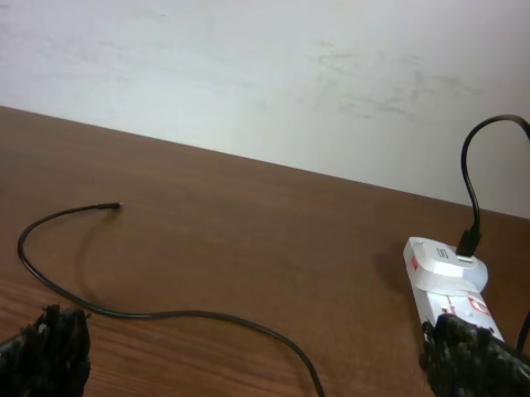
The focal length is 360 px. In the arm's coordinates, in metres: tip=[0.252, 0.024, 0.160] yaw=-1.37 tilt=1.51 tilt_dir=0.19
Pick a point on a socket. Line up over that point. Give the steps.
Socket: pixel (447, 280)
Spot straight below the gripper: below the picture
Error right in the picture ≈ 0.196 m
Error up in the picture ≈ 0.194 m
Picture right, in the arm's axes = (cos(yaw), sin(yaw)) = (cos(-1.37), sin(-1.37)) = (0.199, -0.980)
Picture up, in the arm's axes = (-sin(yaw), cos(yaw)) = (0.980, 0.199)
Move = error right × picture right + error up × picture up = 0.196 × (0.199, -0.980) + 0.194 × (0.980, 0.199) = (0.229, -0.153) m
Target = tip + move = (0.252, 0.024) + (0.229, -0.153) = (0.481, -0.129) m
Length of the move = √(0.229² + (-0.153)²) = 0.275 m
Lined up before moving (within 0.02 m)? 0.275 ≥ 0.02, so no
